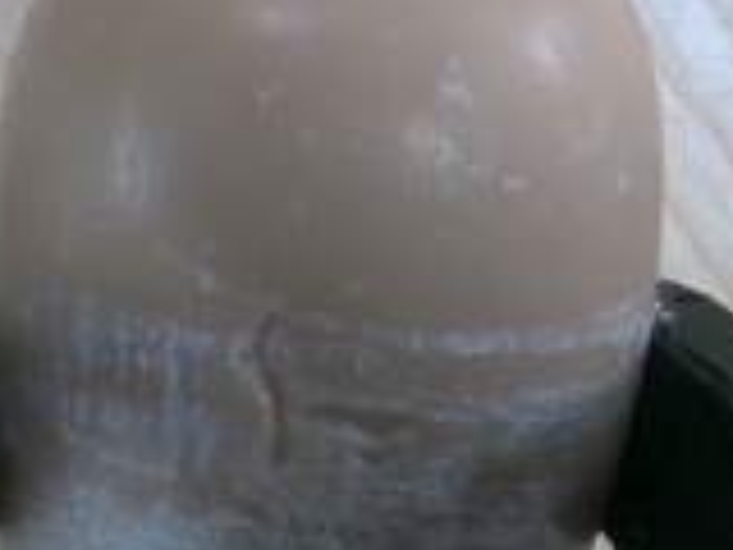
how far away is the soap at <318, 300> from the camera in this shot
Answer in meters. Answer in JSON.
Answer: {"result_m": 0.073}
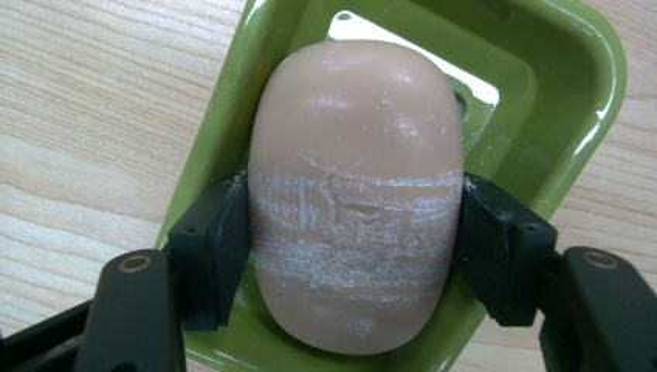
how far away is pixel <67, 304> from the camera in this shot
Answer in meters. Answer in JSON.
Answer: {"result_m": 0.136}
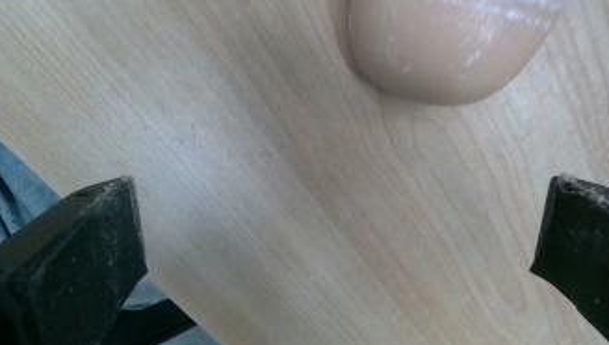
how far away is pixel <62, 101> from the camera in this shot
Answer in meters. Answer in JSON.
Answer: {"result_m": 0.141}
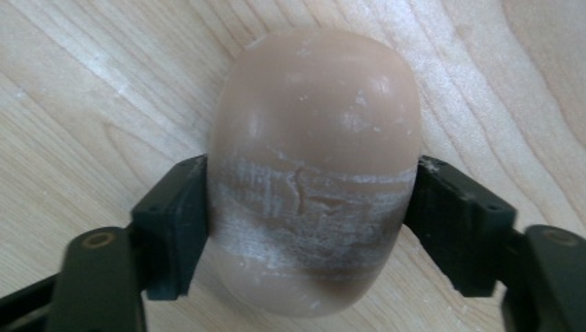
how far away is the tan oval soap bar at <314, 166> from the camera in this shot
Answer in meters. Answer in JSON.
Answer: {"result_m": 0.070}
